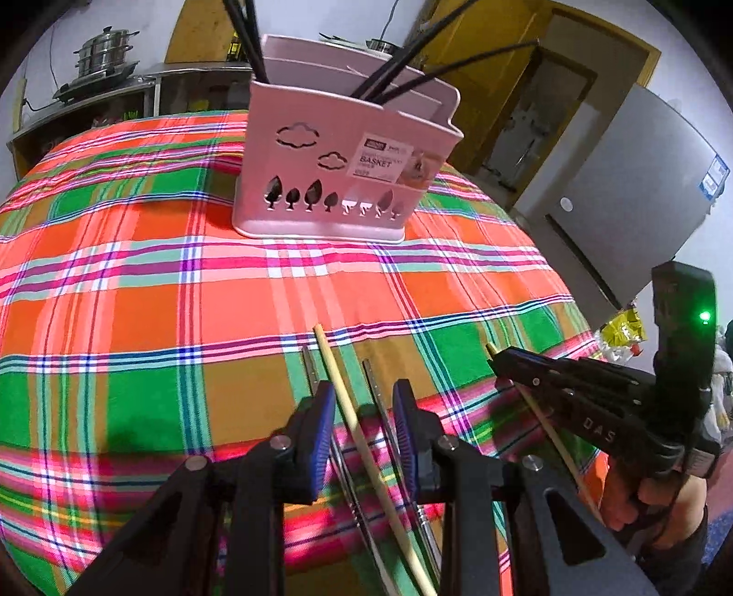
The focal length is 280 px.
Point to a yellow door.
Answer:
(504, 68)

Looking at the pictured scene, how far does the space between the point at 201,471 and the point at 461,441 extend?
7.7cm

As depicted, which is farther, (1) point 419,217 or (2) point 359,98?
(1) point 419,217

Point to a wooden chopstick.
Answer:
(338,381)

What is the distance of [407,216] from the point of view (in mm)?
229

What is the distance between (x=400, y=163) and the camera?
180 millimetres

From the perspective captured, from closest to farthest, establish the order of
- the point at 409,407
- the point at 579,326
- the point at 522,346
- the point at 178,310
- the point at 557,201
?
the point at 409,407, the point at 178,310, the point at 522,346, the point at 579,326, the point at 557,201

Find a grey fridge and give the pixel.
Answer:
(642, 182)

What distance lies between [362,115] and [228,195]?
0.132 metres

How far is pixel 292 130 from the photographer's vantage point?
0.140m

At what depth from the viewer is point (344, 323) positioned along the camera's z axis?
0.167 metres

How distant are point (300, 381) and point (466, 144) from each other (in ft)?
6.664

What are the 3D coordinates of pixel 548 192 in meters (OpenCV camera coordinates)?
(1.812, -1.079, 2.267)

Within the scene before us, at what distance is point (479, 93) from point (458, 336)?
1850 mm

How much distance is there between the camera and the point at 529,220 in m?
2.541

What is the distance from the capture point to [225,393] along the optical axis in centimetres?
11.7

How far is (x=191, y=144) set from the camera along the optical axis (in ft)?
0.849

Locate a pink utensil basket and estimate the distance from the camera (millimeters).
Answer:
(338,174), 175 millimeters

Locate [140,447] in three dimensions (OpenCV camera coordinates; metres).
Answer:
(-0.102, 0.065, 0.083)

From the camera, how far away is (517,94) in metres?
2.294

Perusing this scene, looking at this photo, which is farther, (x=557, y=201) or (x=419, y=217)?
(x=557, y=201)
